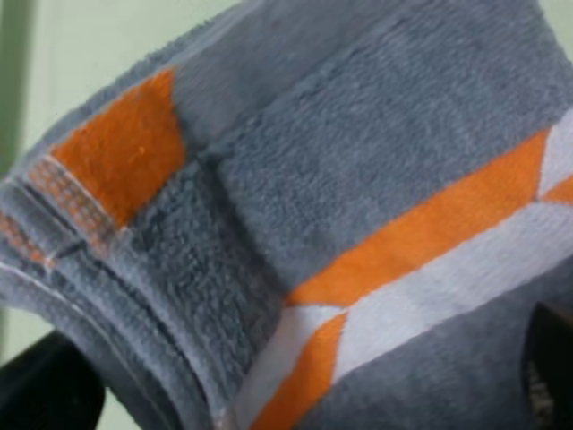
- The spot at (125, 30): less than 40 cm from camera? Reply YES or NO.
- YES
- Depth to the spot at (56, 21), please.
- Approximately 20.0 cm
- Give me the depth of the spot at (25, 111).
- Approximately 19.9 cm
